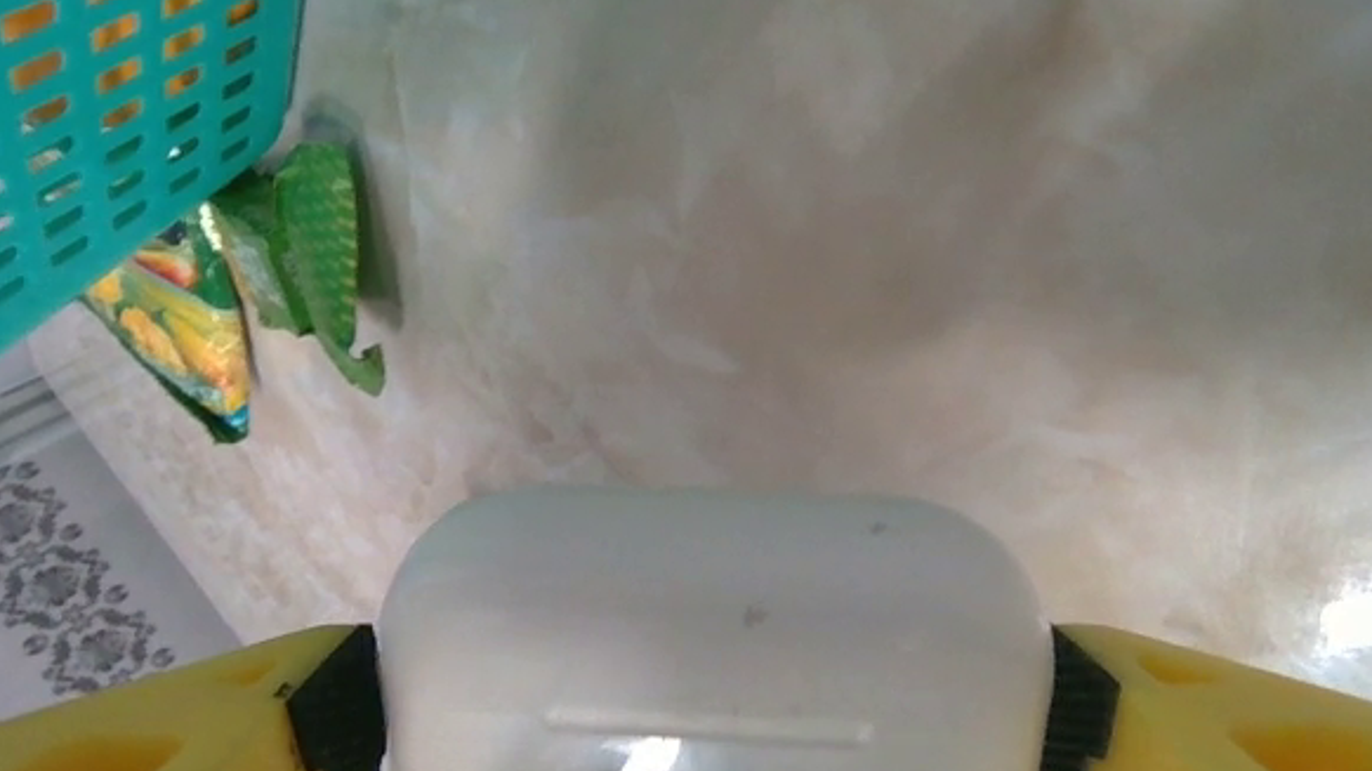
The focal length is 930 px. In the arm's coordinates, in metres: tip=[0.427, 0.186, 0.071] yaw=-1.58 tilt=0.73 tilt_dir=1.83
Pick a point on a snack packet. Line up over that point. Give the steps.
Snack packet: at (170, 310)
Where the gripper would land: (984, 385)
Gap right in the picture ≈ -0.260 m
Gap up in the picture ≈ -0.093 m, ignoring height (the point only appears above the landing spot because of the viewpoint)
Picture right, in the arm's axes = (cos(yaw), sin(yaw)) = (cos(-1.58), sin(-1.58)) = (-0.009, -1.000)
Picture up, in the arm's axes = (-sin(yaw), cos(yaw)) = (1.000, -0.009)
Move = gap right × picture right + gap up × picture up = -0.260 × (-0.009, -1.000) + (-0.093) × (1.000, -0.009) = (-0.091, 0.261) m
Goal = tip + move = (0.427, 0.186) + (-0.091, 0.261) = (0.336, 0.447) m
Distance to move = √((-0.091)² + 0.261²) = 0.276 m
Lined up to begin with (within 0.02 m)? 0.276 ≥ 0.02, so no
